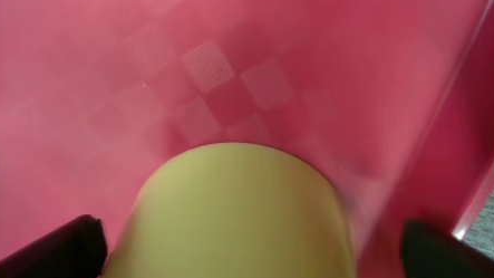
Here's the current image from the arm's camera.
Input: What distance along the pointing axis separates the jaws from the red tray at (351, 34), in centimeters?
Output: 2.4 centimetres
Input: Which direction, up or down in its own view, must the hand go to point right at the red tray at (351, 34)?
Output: Up
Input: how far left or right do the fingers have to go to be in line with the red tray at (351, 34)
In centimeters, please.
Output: Right: 2.6 centimetres
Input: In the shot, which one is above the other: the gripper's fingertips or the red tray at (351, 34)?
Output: The red tray at (351, 34)
